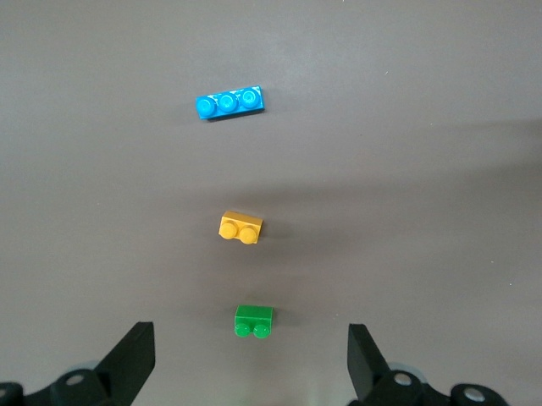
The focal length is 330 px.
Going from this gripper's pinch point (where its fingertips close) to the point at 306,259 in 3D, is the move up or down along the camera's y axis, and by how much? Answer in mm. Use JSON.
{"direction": "down", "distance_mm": 28}

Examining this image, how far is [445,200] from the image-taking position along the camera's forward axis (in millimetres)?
527

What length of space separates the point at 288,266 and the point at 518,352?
44.9 cm

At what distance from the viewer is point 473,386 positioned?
0.10 m

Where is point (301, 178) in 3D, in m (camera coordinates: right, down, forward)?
(0.045, -0.046, 0.526)

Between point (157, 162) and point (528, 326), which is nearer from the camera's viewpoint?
point (157, 162)

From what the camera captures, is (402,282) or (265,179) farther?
(402,282)

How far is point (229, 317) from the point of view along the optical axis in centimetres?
59.7

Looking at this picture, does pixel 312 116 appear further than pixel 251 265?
No

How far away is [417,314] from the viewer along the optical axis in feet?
1.90

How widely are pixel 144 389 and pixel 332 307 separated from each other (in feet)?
1.34

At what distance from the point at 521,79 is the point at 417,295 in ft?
1.22

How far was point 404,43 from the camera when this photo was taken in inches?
18.54

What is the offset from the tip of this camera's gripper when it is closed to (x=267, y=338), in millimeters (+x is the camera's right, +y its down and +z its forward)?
(-2, 182, 440)

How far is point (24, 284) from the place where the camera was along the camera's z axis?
59.5 cm

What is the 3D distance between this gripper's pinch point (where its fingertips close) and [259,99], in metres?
0.36

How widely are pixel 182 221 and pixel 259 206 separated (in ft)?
0.44

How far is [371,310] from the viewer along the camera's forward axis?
58.1 centimetres

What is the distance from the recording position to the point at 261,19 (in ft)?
1.54

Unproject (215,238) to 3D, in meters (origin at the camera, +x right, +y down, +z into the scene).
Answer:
(-0.099, 0.053, 0.558)

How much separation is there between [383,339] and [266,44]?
538 mm

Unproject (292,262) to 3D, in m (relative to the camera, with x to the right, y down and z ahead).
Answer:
(0.033, 0.096, 0.564)

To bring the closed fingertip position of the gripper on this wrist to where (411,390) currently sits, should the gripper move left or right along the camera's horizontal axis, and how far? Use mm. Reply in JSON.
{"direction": "right", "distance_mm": 53}

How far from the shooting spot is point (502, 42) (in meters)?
0.47

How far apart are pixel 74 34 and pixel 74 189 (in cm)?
24.0
